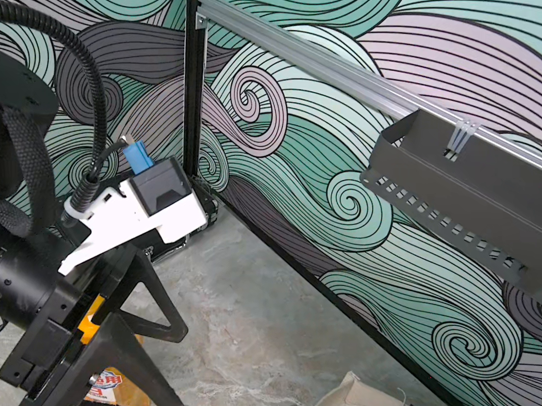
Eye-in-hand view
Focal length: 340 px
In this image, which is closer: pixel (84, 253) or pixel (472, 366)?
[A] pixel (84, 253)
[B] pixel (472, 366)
[A]
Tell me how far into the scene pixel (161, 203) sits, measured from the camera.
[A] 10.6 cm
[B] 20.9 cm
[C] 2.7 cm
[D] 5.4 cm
[B]
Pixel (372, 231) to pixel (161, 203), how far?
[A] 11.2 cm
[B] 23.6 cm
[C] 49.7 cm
[C]
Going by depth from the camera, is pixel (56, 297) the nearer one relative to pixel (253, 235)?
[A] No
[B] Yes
[B]
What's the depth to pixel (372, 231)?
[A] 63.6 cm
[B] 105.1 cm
[A]
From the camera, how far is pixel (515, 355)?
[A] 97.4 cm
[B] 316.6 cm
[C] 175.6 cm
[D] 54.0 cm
[D]
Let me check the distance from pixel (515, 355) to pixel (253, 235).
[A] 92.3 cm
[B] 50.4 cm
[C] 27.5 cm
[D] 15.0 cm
[B]
